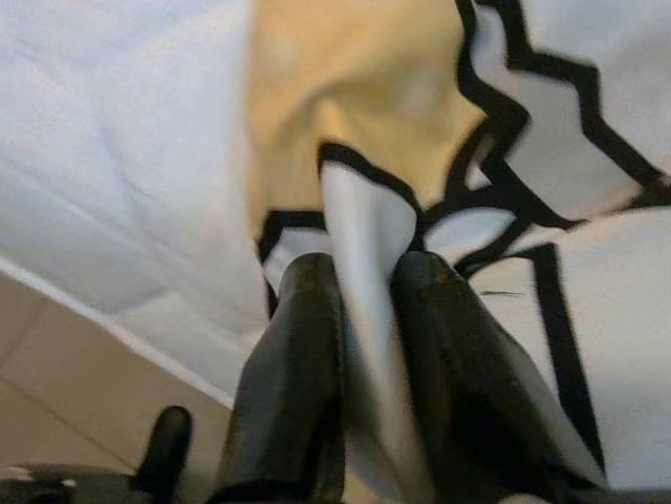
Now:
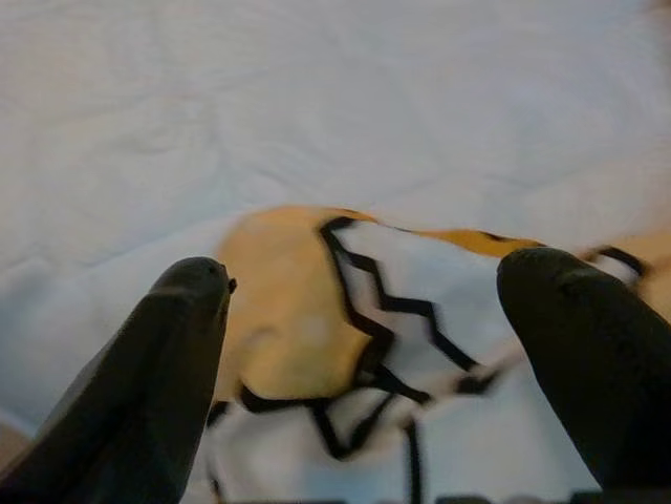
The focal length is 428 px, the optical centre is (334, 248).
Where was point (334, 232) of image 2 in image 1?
out of view
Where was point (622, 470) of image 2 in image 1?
on the gripper
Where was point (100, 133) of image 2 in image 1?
out of view
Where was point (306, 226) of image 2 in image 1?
out of view
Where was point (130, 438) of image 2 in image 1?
on the gripper
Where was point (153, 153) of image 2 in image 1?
out of view
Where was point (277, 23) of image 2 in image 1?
out of view
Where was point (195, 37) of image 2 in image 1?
out of view
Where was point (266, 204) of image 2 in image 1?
out of view
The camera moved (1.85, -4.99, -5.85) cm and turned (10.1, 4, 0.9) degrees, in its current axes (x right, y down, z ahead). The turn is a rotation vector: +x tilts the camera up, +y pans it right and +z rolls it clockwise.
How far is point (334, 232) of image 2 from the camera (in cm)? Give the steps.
Match in image 1: out of view, so can't triangulate
Estimated depth: about 17.9 cm
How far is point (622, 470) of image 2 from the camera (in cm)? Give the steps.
Match in image 1: it moves with the camera, so can't triangulate
Estimated depth: about 6.8 cm
